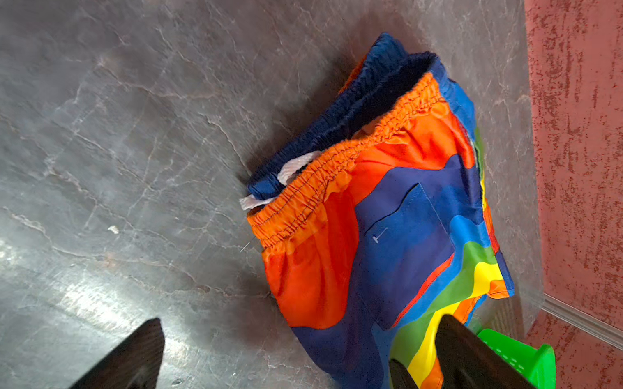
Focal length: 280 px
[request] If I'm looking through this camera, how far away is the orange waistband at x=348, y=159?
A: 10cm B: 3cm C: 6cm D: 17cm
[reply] D
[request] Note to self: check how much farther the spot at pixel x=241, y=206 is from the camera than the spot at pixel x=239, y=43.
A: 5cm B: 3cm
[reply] B
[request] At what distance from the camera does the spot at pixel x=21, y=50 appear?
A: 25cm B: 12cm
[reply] B
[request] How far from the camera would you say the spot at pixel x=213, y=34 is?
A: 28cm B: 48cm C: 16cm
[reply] C
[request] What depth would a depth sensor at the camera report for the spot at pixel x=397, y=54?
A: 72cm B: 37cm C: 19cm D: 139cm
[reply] C
